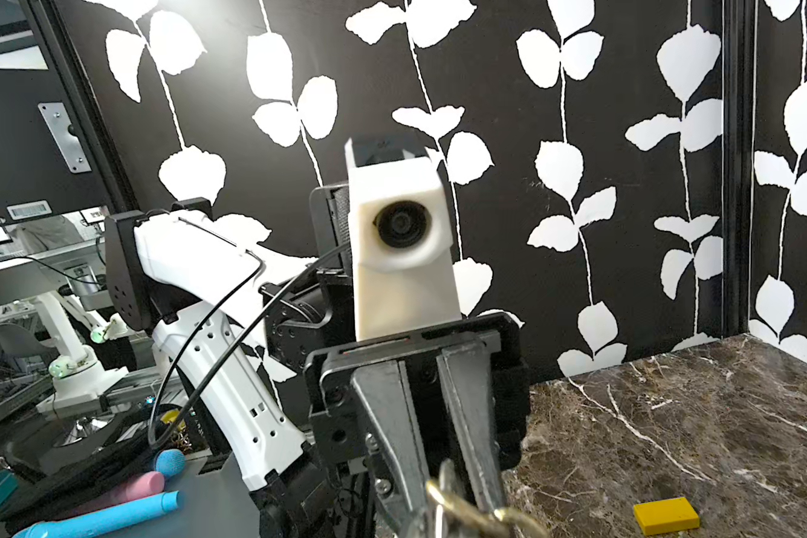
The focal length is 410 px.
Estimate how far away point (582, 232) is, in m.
0.728
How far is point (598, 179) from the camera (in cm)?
70.3
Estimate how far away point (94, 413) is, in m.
1.085
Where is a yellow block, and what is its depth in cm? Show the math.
Location: (668, 515)
Edge pixels: (637, 521), (695, 511)
Size in pixels = sqrt((695 - 637)^2 + (521 - 511)^2) = 59 px
Real size ≈ 6.3 cm
Distance from the camera = focal length * real size / size in pixels = 410 * 6.3 / 59 = 43.8 cm
